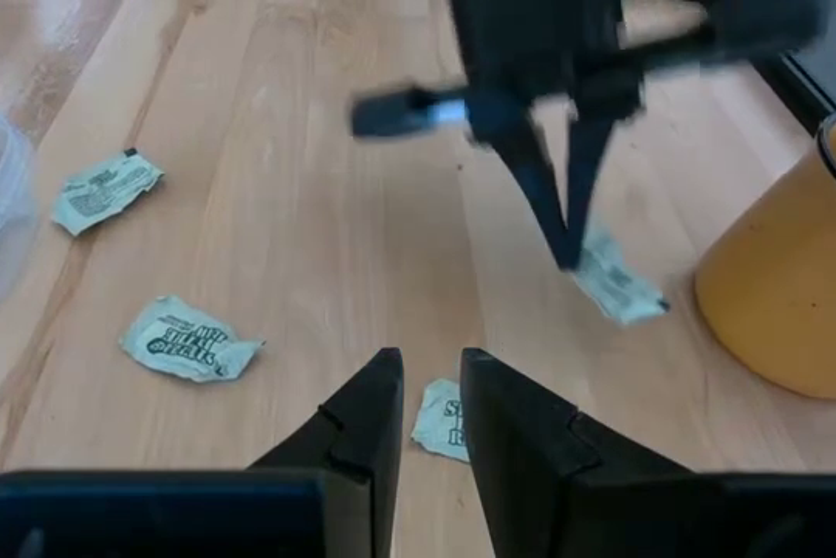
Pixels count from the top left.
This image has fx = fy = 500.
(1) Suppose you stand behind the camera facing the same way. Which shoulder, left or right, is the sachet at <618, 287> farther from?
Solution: Left.
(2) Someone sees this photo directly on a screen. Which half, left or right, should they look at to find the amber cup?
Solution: Right.
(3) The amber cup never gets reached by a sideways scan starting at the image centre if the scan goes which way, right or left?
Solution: Left.
